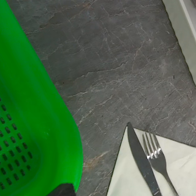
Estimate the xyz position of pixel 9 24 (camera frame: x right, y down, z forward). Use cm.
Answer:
(-6.9, -6.0, 20.9)

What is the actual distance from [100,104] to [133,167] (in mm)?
91

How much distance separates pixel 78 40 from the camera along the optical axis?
32.0 centimetres

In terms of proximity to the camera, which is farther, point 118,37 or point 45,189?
point 118,37

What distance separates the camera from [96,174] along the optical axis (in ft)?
0.942

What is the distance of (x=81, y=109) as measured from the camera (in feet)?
0.988

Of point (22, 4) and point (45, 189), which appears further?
point (22, 4)

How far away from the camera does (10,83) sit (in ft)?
0.930

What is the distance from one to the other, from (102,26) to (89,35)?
24mm

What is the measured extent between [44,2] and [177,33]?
0.201m

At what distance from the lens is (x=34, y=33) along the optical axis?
12.46 inches

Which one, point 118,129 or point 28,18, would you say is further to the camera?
point 28,18

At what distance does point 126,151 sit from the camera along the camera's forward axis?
0.958 ft

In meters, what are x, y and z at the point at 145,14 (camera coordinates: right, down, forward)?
(0.079, -0.133, 0.340)

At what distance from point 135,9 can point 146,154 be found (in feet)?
0.709

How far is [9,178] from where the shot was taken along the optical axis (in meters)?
0.278

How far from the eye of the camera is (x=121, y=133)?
0.298m
